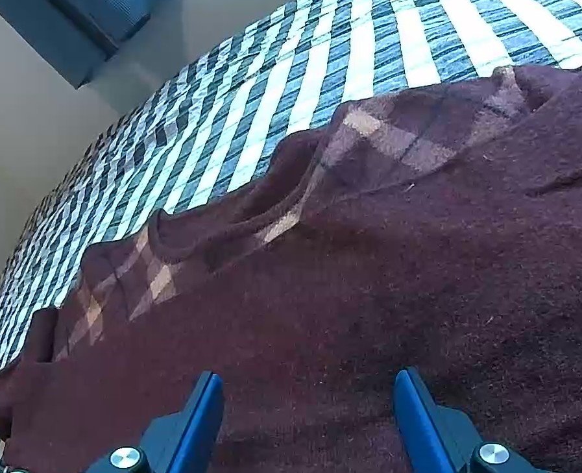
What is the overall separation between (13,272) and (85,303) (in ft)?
1.808

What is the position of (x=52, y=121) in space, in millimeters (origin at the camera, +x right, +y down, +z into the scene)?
(-643, -328, 907)

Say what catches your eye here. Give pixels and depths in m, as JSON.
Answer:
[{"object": "blue-and-white plaid bedspread", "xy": [436, 7], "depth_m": 0.274}, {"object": "maroon sweater", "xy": [469, 266], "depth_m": 0.112}]

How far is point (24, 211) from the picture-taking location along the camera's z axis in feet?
3.545

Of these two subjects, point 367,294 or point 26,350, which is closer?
point 367,294

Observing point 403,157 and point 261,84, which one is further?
point 261,84

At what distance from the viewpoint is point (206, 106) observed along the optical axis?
1.459 ft

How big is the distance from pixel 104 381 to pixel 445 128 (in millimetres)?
217

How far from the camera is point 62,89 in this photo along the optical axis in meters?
0.845

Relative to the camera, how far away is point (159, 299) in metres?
0.222

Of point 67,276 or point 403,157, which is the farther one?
point 67,276

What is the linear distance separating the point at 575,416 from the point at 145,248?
28.2 cm

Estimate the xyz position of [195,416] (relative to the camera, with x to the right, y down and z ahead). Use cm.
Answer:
(-2.6, 4.6, 9.4)

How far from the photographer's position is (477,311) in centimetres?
10.1

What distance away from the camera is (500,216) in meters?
0.115

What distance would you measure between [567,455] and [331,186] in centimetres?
14.3

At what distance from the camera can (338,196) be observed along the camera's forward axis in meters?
0.173

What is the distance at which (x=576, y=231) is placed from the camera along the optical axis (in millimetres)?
93
